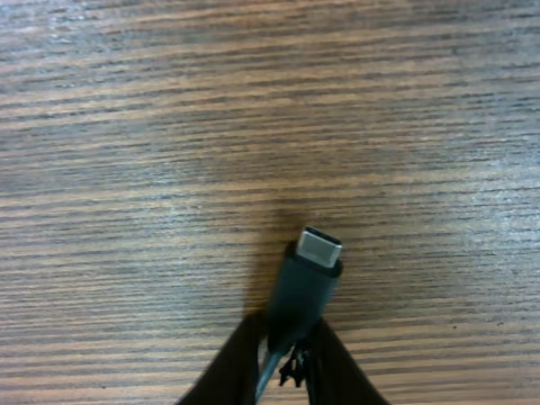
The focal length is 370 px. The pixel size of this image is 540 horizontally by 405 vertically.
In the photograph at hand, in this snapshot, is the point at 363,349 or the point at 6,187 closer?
the point at 6,187

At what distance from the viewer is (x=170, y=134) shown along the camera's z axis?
66mm

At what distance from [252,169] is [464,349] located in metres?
0.080

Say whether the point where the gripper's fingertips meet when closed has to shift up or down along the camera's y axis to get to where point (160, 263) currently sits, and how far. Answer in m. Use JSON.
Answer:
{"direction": "up", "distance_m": 0.021}

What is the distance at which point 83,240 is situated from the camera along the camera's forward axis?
3.18 inches

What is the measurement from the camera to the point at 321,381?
6.6cm

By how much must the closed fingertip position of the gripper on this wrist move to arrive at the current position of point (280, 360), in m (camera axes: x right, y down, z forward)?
(-0.001, 0.009, 0.006)

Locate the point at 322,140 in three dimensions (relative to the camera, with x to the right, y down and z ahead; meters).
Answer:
(0.010, -0.011, 0.066)

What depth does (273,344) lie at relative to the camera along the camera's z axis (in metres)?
0.090

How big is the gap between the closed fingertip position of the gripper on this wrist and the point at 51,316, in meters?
0.060

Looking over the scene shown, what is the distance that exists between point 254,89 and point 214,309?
57mm

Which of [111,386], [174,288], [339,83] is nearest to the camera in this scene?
[339,83]

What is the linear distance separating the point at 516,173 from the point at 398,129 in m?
0.026

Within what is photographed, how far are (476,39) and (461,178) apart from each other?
2.5 cm

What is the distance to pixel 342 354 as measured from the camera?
2.80 inches

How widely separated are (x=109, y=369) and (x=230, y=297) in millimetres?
49

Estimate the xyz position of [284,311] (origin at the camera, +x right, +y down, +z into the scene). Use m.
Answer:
(0.003, 0.025, 0.085)

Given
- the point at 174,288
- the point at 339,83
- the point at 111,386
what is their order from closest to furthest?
the point at 339,83
the point at 174,288
the point at 111,386

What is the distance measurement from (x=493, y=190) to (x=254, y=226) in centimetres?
4.9

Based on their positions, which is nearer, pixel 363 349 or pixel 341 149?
pixel 341 149

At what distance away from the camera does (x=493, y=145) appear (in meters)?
0.065

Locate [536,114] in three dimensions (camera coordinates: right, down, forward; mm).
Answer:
(47, -15, 61)

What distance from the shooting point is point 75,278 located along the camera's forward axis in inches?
3.45

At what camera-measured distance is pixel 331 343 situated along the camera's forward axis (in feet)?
0.247

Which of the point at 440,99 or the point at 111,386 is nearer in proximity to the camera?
the point at 440,99

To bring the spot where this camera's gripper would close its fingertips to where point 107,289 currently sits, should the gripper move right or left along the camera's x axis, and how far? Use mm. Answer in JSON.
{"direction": "left", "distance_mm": 43}

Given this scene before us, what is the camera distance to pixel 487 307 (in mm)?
89
